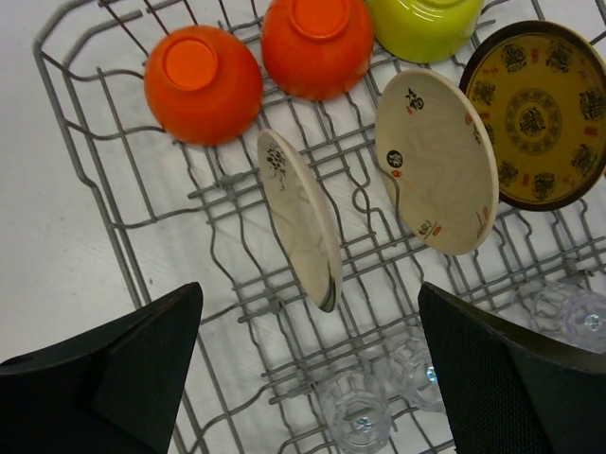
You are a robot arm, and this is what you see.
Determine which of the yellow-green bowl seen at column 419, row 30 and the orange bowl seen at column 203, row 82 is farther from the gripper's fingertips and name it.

the yellow-green bowl

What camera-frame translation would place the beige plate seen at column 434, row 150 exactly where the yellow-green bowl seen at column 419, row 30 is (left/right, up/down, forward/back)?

left by 0.2 centimeters, up by 11.4 centimeters, forward by 2.9 centimeters

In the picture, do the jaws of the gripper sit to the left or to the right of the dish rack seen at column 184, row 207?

right

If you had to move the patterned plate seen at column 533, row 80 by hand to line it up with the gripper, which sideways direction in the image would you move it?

left

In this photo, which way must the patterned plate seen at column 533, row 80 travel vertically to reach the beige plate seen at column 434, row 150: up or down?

down

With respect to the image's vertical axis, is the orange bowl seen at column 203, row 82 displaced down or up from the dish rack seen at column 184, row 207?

up

